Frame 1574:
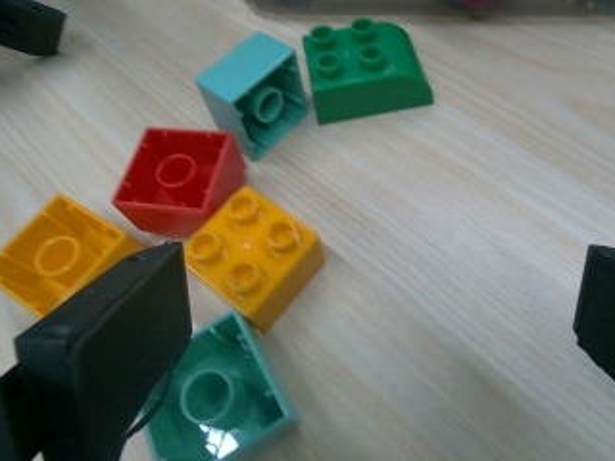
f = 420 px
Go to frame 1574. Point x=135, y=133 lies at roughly 18.3 cm from the camera.
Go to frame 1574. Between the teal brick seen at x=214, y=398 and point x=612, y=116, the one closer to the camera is the teal brick seen at x=214, y=398.
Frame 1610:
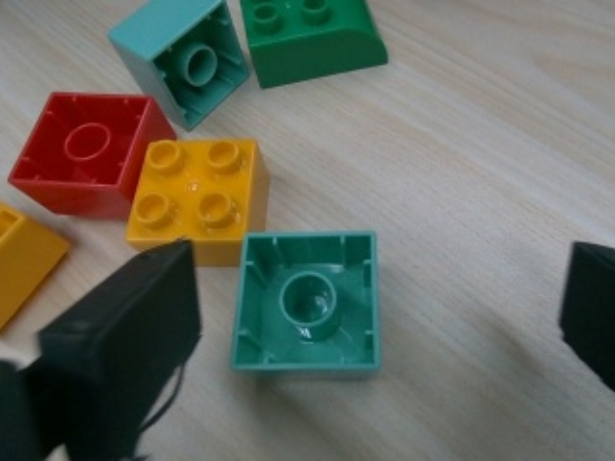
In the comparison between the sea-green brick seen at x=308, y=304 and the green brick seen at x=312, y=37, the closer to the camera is the sea-green brick.
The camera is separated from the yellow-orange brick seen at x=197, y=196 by 11.4 cm.
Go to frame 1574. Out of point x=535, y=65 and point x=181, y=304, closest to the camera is point x=181, y=304.
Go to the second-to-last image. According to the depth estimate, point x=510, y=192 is 14.3 cm from the camera.
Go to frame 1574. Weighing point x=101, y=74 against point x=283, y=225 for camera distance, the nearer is point x=283, y=225.
